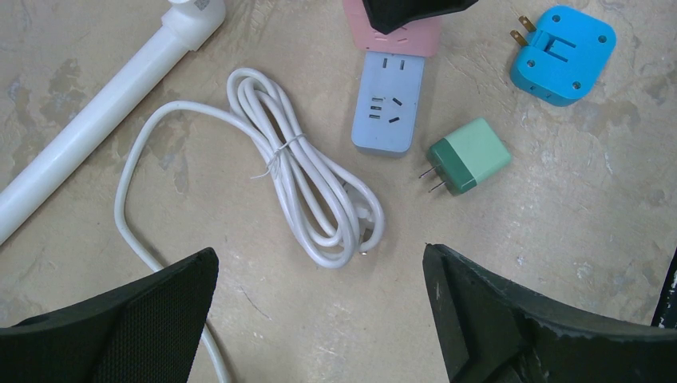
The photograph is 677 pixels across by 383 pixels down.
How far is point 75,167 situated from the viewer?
28.6 centimetres

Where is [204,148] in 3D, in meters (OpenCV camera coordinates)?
(-0.117, -0.038, 0.288)

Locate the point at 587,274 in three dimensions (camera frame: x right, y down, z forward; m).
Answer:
(0.179, 0.058, 0.249)

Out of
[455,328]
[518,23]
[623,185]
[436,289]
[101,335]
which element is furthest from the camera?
[518,23]

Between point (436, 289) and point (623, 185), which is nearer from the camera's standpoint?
point (436, 289)

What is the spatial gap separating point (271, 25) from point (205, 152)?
122 mm

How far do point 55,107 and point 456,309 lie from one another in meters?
0.37

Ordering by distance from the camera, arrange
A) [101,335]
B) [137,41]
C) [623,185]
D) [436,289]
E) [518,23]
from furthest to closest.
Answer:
[137,41] > [518,23] > [623,185] > [436,289] > [101,335]

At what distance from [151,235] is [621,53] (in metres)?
0.40

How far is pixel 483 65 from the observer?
27.2cm

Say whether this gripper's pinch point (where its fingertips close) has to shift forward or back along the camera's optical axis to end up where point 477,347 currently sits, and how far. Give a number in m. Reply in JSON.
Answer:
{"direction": "back", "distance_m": 0.054}

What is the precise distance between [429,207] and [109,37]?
1.055 feet

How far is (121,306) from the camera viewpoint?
8.2cm

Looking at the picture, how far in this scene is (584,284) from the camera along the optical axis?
249mm

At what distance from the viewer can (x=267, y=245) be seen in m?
0.27

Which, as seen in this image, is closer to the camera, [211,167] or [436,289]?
[436,289]

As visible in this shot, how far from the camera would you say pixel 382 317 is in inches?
10.23

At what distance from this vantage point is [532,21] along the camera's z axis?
272mm

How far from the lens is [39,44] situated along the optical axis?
12.40 inches

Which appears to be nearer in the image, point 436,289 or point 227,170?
point 436,289

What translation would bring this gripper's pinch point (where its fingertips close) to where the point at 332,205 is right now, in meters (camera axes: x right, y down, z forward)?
(0.000, -0.017, 0.082)

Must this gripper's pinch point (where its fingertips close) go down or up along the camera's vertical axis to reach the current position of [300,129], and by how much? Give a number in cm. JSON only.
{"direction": "up", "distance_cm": 7.3}

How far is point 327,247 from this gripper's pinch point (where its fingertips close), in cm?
10.8

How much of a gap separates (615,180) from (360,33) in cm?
21.7

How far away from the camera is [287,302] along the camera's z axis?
0.27m

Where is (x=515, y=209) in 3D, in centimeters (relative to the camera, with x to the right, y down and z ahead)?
(13.0, 1.1, 25.9)

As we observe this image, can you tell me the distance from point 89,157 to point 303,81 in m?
0.20
